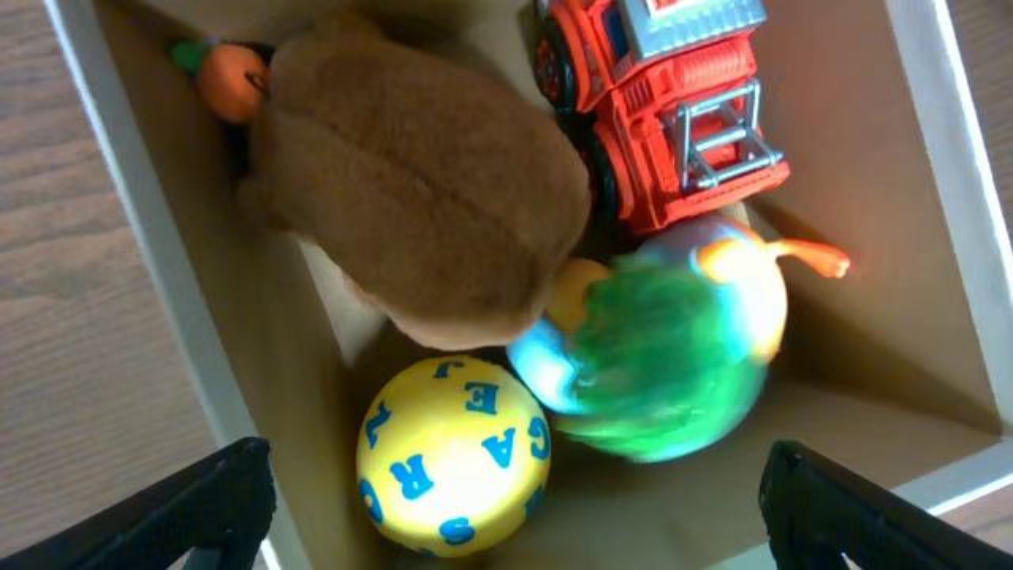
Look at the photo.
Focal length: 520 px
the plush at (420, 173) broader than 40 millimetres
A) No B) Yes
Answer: B
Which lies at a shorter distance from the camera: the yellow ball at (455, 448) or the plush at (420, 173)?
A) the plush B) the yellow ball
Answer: A
